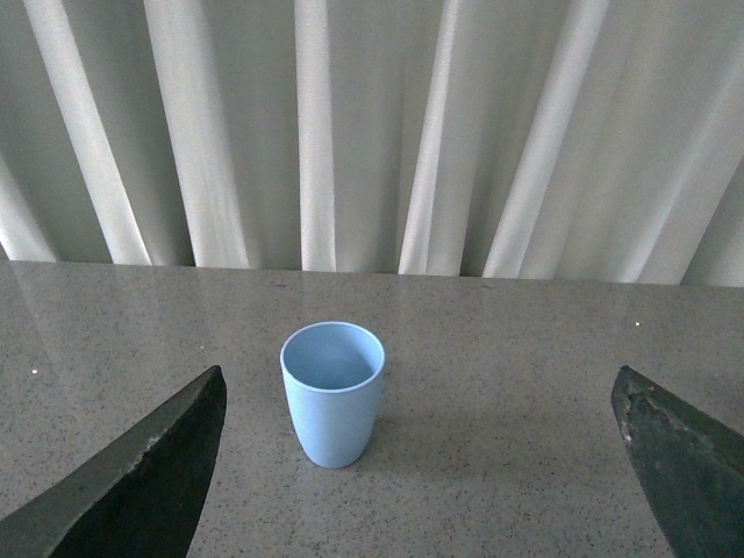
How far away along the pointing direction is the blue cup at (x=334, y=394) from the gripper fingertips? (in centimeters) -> 15.7 cm
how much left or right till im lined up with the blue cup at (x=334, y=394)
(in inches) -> Left: 1.3 in
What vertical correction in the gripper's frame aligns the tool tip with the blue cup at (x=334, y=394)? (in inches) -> Down: 5.9 in
